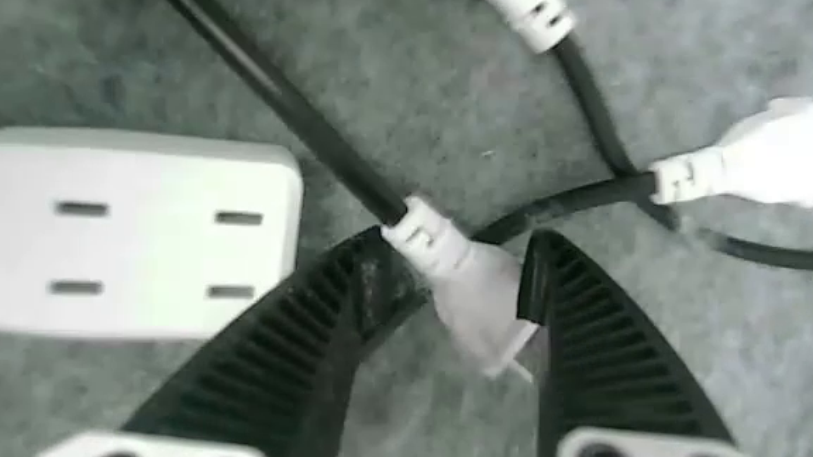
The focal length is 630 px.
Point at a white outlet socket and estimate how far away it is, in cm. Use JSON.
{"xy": [126, 232], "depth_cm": 11.0}
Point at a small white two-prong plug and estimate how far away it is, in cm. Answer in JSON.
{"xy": [465, 294], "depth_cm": 12.3}
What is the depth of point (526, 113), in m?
0.130
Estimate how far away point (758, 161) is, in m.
0.147
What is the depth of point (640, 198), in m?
0.140
